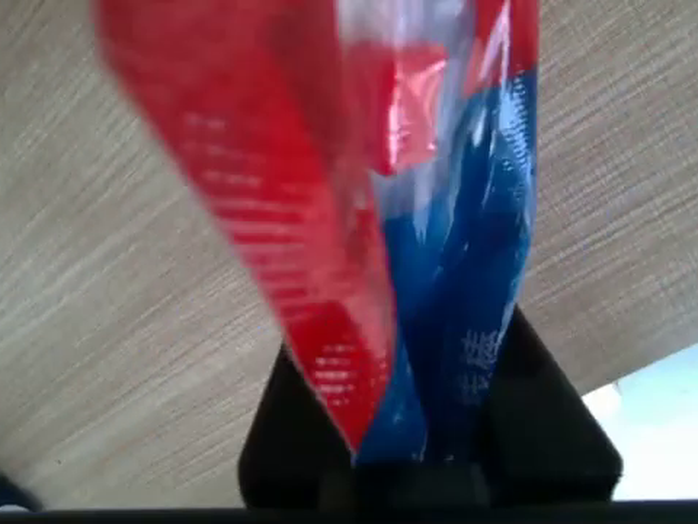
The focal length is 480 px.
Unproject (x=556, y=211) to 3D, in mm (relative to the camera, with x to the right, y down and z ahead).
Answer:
(89, -22, 204)

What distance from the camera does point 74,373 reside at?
0.273 meters

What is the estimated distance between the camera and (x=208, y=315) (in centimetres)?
24.7

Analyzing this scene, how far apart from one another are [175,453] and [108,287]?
114 mm

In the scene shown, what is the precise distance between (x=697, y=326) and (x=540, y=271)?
75mm

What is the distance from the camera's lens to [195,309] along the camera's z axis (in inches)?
9.73

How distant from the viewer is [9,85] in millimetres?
211

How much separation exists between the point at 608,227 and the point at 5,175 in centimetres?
27.8

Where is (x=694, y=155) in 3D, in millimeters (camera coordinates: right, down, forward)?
(136, -42, 187)

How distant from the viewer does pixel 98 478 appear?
30.7cm

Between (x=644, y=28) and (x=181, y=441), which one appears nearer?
(x=644, y=28)

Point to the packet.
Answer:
[320,219]

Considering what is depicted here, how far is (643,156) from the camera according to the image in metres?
0.190

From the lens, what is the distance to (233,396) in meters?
0.268

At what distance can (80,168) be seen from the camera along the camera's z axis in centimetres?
22.3

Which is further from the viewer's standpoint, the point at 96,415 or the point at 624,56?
the point at 96,415

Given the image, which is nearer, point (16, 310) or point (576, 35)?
point (576, 35)
